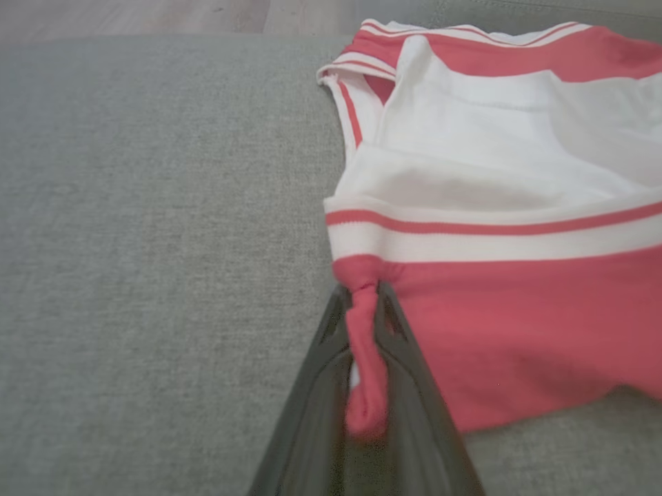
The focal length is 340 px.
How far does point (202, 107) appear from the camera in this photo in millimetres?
165

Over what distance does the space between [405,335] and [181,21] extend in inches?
48.51

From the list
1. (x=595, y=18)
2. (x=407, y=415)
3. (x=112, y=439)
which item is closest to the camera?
(x=407, y=415)

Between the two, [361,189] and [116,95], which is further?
[116,95]

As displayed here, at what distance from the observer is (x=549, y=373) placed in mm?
84

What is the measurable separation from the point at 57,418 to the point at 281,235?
3.06 inches

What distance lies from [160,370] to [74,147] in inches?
4.49

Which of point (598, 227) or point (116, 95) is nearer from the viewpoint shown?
point (598, 227)

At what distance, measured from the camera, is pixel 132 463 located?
3.18 inches

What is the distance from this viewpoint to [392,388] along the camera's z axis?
0.070 meters

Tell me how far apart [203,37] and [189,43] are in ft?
0.042

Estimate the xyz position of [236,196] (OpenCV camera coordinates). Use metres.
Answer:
(-0.034, -0.019, 0.128)

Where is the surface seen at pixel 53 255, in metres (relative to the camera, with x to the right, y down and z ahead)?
(-0.092, 0.002, 0.117)

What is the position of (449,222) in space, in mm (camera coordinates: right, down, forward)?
(40, -8, 110)

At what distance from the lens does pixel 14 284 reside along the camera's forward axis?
0.366ft

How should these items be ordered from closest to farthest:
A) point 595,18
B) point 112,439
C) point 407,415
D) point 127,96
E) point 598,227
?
1. point 407,415
2. point 112,439
3. point 598,227
4. point 127,96
5. point 595,18

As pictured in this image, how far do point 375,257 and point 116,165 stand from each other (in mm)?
113

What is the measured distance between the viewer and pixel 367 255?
0.100 meters

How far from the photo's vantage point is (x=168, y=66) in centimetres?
19.3

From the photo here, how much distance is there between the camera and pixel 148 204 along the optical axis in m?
0.128

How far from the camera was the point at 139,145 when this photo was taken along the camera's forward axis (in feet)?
0.488

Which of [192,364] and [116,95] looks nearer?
[192,364]

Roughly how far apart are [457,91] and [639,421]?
14.2 centimetres
